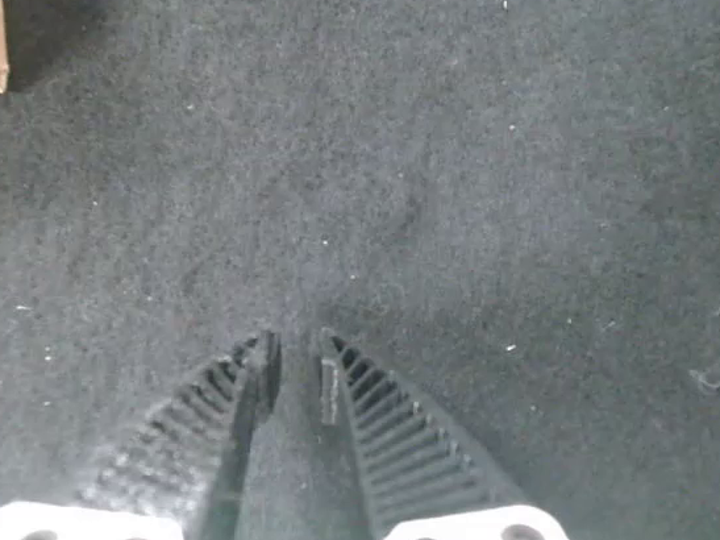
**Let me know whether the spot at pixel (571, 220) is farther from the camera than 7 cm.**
Yes

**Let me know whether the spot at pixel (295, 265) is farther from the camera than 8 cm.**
Yes

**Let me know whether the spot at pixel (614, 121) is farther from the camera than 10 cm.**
Yes

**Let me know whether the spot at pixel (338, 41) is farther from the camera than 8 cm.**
Yes

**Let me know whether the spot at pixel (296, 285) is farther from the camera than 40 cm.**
No

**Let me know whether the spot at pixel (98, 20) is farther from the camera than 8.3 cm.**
Yes

